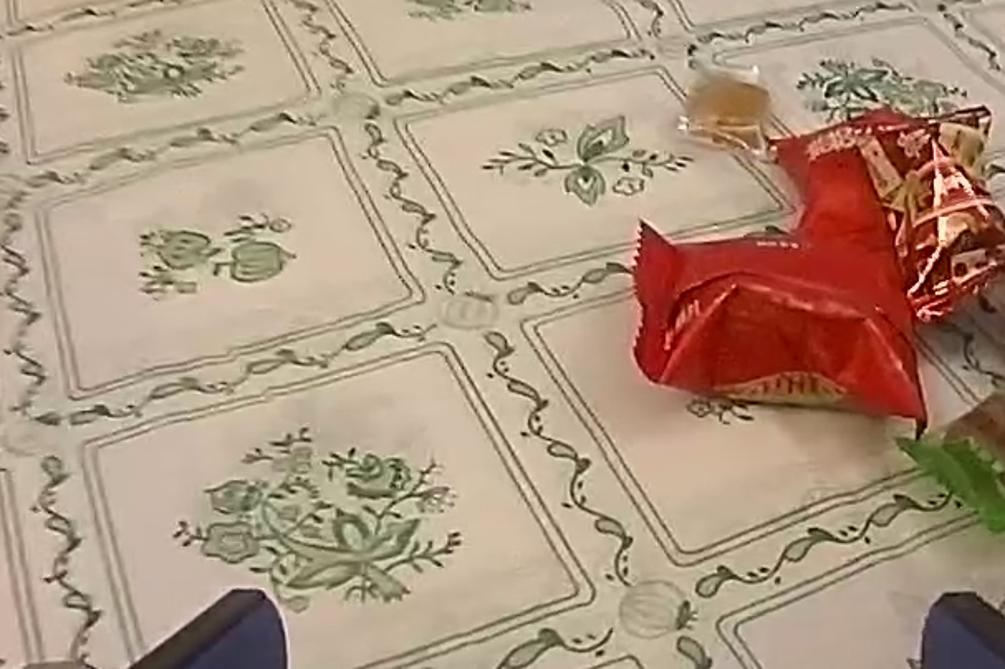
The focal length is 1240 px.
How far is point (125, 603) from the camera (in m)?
0.214
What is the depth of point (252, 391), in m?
0.258
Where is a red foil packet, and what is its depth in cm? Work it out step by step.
Pixel: (780, 320)
Edges: (638, 302), (911, 336)
Apparent span = √((911 - 638)² + (336 - 302)²) = 275 px
True span ≈ 5.6 cm
Distance from the camera = focal length · true span / apparent span = 1240 · 5.6 / 275 = 25.3 cm
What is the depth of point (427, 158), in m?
0.325
